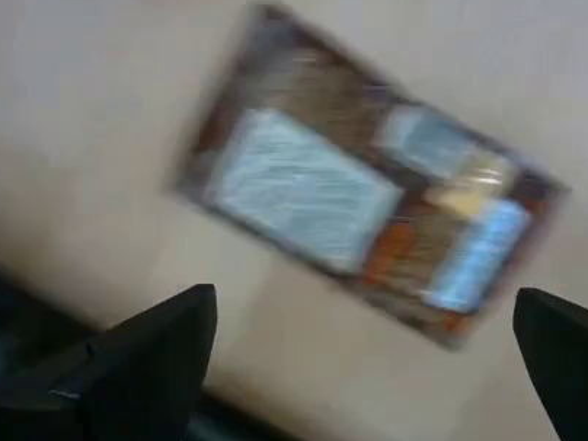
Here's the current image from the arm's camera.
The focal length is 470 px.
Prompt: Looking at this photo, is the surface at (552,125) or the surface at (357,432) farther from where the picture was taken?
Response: the surface at (357,432)

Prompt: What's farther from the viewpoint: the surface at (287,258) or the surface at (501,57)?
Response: the surface at (287,258)

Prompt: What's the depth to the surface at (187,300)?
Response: 9.6 centimeters

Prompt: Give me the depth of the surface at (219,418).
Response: 19.6 centimeters

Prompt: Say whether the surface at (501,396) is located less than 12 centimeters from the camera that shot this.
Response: no

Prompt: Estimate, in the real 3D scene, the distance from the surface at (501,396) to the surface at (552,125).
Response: 10.5 centimeters

